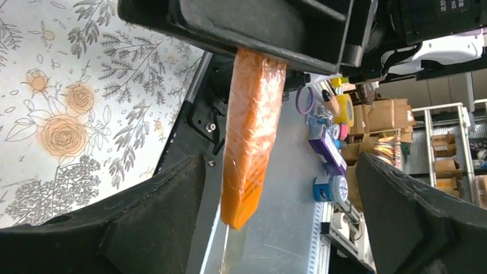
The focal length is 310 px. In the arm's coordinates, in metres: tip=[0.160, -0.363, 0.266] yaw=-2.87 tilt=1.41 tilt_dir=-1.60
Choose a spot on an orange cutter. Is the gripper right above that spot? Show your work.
Orange cutter: pixel (251, 133)
Going straight down, the gripper lands at: (27, 192)
Error right in the image ~ -0.026 m (as if seen from straight overhead; perspective puts the point's pixel right of the landing spot)
Error up in the image ~ 0.007 m
Image right, in the arm's axes = (cos(yaw), sin(yaw)) = (cos(-2.87), sin(-2.87)) = (-0.963, -0.268)
Image up, in the arm's axes = (-sin(yaw), cos(yaw)) = (0.268, -0.963)
Move = error right * image right + error up * image up = -0.026 * (-0.963, -0.268) + 0.007 * (0.268, -0.963) = (0.027, 0.000) m
Target = tip + move = (0.160, -0.363) + (0.027, 0.000) = (0.187, -0.363) m
Distance to move = sqrt(0.027**2 + 0.000**2) = 0.027 m
Lined up (within 0.02 m)? 0.027 >= 0.02, so no
